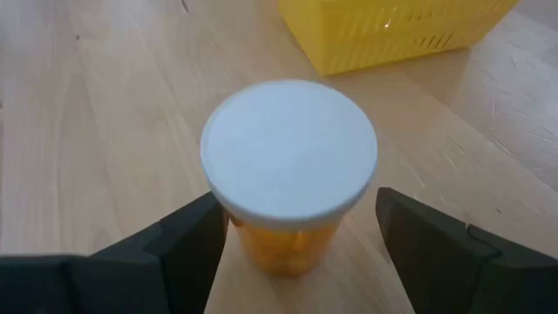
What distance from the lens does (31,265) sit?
0.035 meters

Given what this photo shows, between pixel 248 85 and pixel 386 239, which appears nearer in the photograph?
pixel 386 239

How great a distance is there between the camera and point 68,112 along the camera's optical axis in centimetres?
17.1

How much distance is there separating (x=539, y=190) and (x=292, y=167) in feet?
0.475

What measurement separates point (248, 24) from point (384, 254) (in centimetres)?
19.4

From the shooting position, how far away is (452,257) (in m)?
0.066

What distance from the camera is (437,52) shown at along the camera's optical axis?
0.670 ft

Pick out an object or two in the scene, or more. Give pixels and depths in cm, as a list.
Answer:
- white cap (289, 157): 7.1 cm

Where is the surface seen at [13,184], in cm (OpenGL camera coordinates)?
(-13.4, -1.4, -14.3)

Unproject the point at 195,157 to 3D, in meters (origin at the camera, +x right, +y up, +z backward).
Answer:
(-0.044, 0.000, -0.151)

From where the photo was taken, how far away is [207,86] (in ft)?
0.603

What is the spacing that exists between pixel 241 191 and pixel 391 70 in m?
0.167

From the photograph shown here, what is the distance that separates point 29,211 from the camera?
0.439 feet

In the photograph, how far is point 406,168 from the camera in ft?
0.480

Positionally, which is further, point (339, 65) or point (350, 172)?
point (339, 65)

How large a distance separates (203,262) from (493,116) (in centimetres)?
18.2

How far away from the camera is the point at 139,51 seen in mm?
207
